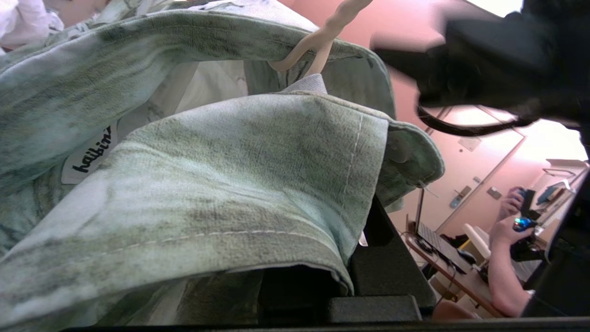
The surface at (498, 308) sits 1051 mm from the camera.
